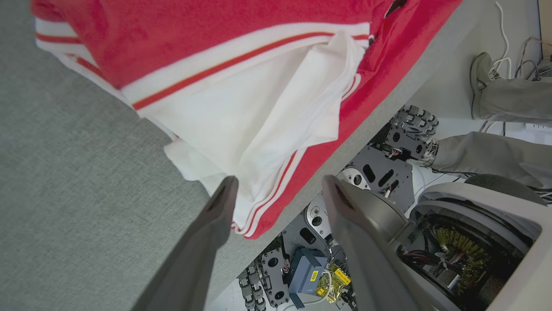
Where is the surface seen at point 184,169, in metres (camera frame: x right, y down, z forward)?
(-0.062, 0.003, 0.143)

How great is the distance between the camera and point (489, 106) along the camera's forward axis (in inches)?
31.39

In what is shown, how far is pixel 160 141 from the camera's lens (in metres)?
0.134

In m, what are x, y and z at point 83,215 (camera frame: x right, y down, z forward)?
(-0.122, 0.032, 0.128)

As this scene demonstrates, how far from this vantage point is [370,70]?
189mm

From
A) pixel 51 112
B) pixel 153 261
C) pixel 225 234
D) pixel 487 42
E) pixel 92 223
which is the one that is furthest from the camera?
pixel 487 42

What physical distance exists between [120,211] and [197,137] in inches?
2.77

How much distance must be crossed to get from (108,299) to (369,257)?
0.623 ft

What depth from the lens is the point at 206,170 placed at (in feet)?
0.490

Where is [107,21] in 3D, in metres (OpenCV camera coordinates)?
(-0.089, -0.076, 0.105)

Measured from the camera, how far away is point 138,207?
0.458ft

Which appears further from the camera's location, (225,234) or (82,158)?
(82,158)

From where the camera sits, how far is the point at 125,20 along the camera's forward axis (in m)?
0.107

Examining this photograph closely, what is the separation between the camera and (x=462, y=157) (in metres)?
0.708

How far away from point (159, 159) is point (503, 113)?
116.3 cm

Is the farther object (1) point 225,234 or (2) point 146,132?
(2) point 146,132

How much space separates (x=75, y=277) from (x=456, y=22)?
444 millimetres

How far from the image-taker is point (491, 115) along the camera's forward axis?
2.674 ft

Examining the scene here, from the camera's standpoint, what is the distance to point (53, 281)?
13.1 cm

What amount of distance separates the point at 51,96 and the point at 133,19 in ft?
0.199

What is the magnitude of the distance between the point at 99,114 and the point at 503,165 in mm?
968

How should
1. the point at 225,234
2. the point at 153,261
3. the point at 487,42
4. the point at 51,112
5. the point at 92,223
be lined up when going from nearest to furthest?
the point at 225,234
the point at 51,112
the point at 92,223
the point at 153,261
the point at 487,42

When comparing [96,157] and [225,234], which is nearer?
[225,234]
